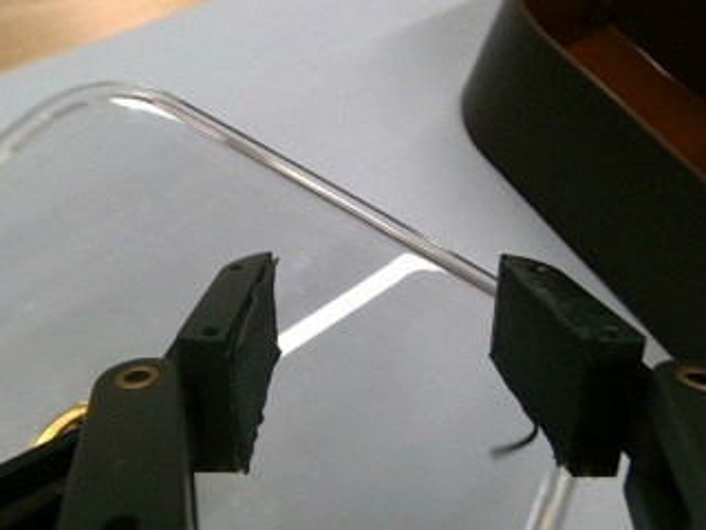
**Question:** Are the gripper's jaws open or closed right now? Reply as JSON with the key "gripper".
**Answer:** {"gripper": "open"}

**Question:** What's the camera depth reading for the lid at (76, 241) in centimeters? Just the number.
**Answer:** 17.9

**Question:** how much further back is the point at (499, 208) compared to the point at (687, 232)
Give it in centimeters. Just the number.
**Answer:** 4.9

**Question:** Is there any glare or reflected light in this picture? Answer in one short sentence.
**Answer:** Yes, a bright white streak of light reflects off the clear, shiny surface.

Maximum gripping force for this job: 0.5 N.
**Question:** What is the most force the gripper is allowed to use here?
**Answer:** 0.5 N

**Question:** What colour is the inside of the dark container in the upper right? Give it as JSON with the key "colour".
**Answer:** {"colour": "reddish brown"}

